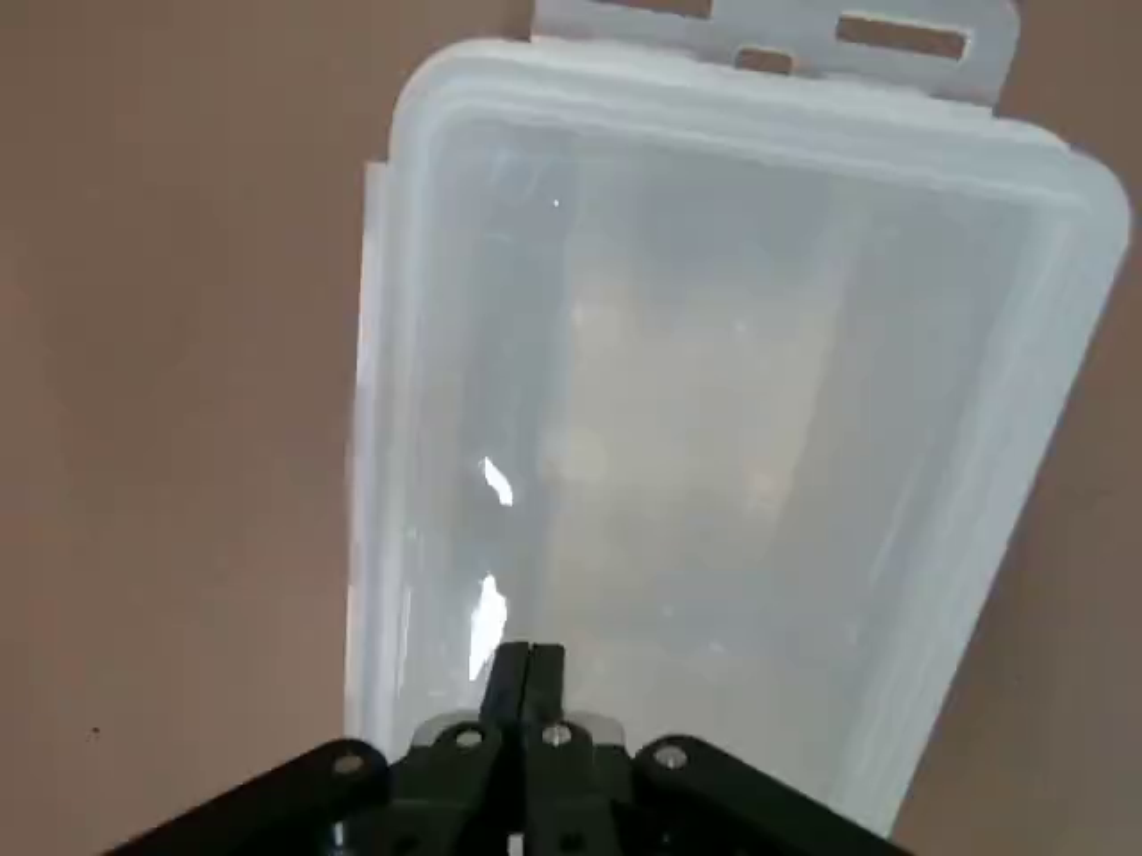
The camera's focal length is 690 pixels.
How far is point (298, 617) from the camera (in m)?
0.323
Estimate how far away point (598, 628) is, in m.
0.303
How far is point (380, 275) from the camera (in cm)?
16.3
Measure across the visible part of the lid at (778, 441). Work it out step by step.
Real size ≈ 16.7 cm
Opposite edges: (359, 373), (1030, 482)
Apparent size = √((1030 - 359)² + (482 - 373)²) = 680 px
